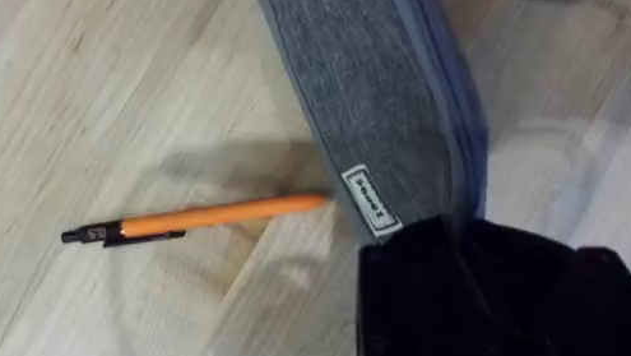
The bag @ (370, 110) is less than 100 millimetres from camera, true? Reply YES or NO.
NO

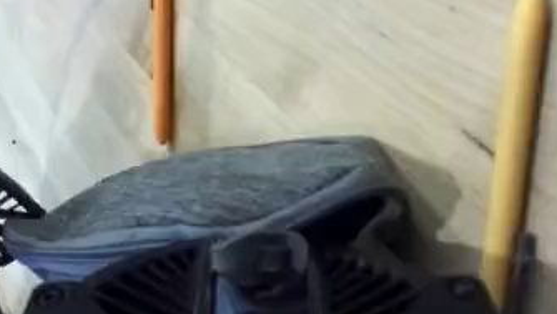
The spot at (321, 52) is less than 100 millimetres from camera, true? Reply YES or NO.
NO

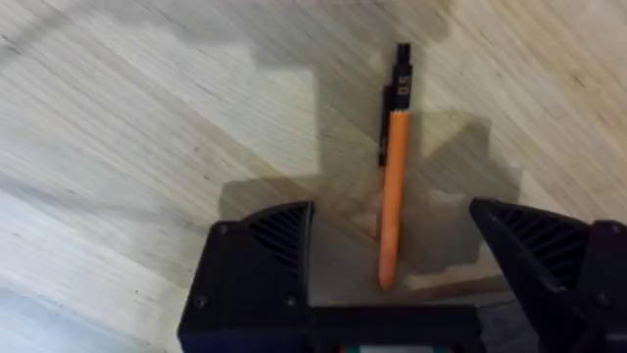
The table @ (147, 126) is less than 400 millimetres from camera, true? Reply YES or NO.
YES

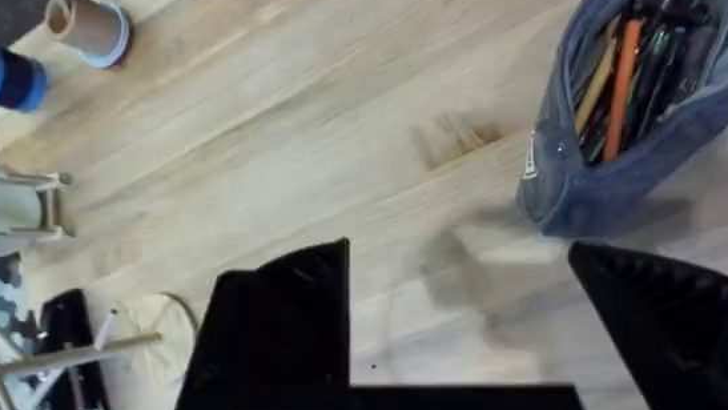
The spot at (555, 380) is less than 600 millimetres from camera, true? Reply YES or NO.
YES

